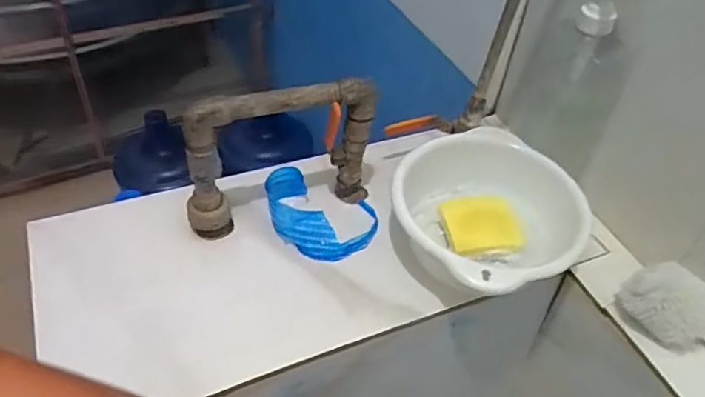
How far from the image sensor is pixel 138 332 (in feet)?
1.900

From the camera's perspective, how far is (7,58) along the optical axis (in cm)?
150.7

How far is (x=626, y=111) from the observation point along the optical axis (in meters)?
0.601

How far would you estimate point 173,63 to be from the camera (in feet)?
6.715

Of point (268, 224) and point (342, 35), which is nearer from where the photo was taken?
point (268, 224)

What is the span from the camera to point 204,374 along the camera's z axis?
1.855 feet

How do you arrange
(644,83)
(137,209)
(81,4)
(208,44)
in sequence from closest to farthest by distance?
1. (644,83)
2. (137,209)
3. (81,4)
4. (208,44)

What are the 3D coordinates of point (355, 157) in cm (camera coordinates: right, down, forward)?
(0.3, -4.5, 63.2)

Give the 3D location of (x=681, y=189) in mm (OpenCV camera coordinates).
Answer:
(337, -9, 586)

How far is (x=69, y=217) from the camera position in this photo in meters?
0.624

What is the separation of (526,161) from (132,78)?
5.784ft

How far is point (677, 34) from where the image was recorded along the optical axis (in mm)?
541

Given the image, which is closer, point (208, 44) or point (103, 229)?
point (103, 229)

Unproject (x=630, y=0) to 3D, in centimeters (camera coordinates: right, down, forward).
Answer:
(26.6, -19.0, 54.8)

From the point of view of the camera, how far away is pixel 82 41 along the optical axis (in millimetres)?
1507

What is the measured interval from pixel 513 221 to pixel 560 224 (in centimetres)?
4.8

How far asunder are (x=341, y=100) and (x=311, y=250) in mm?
163

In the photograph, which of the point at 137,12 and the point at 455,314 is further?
the point at 137,12

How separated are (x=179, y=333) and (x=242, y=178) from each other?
7.97 inches

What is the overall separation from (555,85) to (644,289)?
23.8cm

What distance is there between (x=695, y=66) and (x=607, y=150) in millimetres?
119

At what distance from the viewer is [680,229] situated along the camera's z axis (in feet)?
1.938

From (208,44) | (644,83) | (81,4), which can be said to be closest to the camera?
(644,83)
